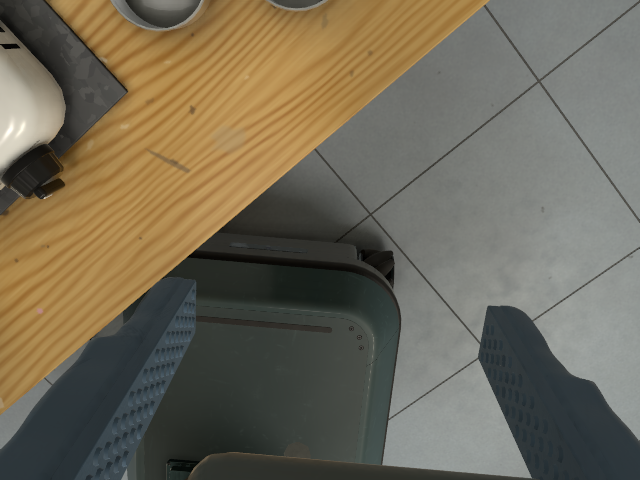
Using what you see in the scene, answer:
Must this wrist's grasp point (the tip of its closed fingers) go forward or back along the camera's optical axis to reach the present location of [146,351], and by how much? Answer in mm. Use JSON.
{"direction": "back", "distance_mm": 42}

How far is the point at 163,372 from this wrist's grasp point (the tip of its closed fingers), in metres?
0.05

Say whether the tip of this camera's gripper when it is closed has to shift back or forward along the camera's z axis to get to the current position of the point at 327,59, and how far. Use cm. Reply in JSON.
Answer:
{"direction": "forward", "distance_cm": 18.0}

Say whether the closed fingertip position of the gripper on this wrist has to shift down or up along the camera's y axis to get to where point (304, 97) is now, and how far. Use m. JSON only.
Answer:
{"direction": "up", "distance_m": 0.108}

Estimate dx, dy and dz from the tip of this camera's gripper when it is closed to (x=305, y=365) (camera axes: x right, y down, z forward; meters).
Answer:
(-0.029, 0.184, 0.799)

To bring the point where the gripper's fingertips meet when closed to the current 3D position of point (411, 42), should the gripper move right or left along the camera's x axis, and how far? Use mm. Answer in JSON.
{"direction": "right", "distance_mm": 48}

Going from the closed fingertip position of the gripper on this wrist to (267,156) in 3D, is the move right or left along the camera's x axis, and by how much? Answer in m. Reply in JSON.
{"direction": "left", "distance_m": 0.038}

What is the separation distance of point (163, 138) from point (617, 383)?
1.20m

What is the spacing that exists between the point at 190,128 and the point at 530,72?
86.7 cm

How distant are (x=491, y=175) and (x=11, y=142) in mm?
946

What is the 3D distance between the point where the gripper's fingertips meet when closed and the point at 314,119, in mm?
214

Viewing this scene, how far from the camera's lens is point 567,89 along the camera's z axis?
1067mm

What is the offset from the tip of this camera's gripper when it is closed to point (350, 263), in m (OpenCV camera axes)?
(0.047, 0.018, 0.845)

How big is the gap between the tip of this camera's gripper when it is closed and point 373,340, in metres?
0.80

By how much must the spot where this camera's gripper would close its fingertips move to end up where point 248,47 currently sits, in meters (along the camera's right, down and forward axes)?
(-0.047, -0.136, 0.179)

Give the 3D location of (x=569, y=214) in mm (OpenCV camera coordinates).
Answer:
(483, -49, 1139)

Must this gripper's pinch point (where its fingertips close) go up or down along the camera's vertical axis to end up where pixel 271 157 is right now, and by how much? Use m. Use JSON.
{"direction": "up", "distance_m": 0.074}

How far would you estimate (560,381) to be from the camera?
12.5 cm

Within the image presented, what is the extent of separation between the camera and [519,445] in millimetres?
130

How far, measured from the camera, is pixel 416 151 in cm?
111.0
